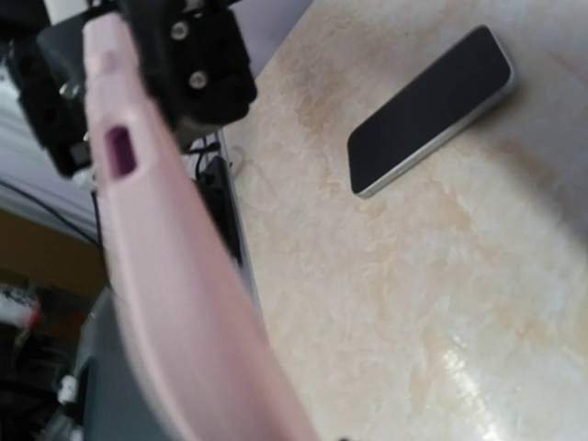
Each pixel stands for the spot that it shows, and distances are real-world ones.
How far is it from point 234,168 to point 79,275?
1.216 metres

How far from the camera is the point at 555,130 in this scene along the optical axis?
0.775ft

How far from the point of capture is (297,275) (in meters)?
0.382

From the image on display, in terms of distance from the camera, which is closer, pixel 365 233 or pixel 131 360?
pixel 365 233

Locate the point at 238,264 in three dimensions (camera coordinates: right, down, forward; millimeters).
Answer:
(-52, 44, 472)

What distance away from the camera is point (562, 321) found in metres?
0.196

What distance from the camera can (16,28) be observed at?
0.221 m

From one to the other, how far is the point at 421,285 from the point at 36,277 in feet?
5.227

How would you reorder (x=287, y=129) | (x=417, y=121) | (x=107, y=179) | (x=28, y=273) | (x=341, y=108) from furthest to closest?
1. (x=28, y=273)
2. (x=287, y=129)
3. (x=341, y=108)
4. (x=417, y=121)
5. (x=107, y=179)

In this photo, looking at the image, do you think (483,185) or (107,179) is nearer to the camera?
(107,179)

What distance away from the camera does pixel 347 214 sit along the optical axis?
36.0cm

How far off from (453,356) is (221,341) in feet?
0.712

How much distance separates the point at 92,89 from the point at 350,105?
0.345m

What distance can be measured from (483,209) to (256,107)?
1.333ft

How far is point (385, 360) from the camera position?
27.4 centimetres

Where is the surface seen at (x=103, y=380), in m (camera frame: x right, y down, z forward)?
(-0.288, 0.248, 0.676)

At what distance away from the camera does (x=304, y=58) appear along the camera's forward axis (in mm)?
543

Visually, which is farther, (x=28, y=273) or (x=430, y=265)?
(x=28, y=273)

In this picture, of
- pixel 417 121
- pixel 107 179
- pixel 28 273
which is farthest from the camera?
pixel 28 273

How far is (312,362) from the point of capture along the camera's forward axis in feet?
1.064

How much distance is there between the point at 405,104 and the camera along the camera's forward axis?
0.338 m

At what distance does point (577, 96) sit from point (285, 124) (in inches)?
12.95

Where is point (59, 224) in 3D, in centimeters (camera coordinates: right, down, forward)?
(-39.3, 0.7, 75.2)
